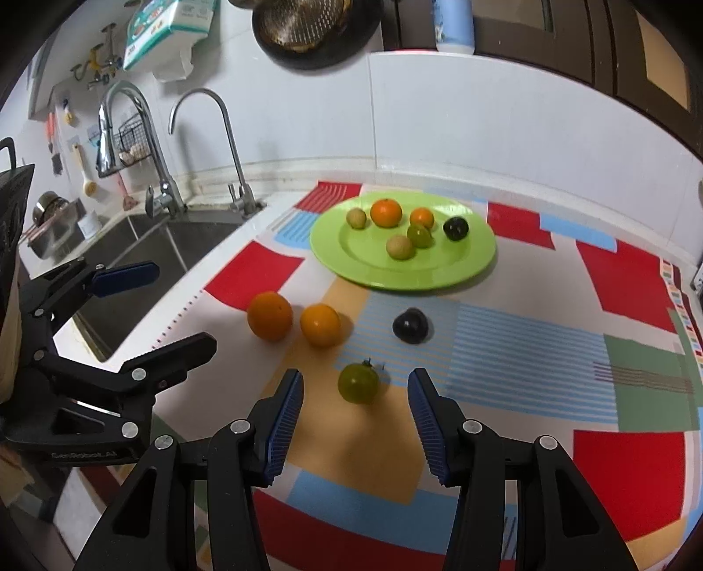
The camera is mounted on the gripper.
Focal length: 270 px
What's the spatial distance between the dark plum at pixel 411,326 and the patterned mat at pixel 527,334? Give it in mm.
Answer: 110 mm
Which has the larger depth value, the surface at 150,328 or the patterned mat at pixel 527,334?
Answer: the surface at 150,328
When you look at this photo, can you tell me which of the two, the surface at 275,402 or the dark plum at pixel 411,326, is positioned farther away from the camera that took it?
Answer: the dark plum at pixel 411,326
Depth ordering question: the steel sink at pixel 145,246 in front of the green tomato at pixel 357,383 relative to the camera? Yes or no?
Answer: no
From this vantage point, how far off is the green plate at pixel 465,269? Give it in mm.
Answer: 245 mm
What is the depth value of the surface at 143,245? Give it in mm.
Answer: 461 mm
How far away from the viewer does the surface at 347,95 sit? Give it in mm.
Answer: 332 mm
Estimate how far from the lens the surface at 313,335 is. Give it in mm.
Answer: 202 mm
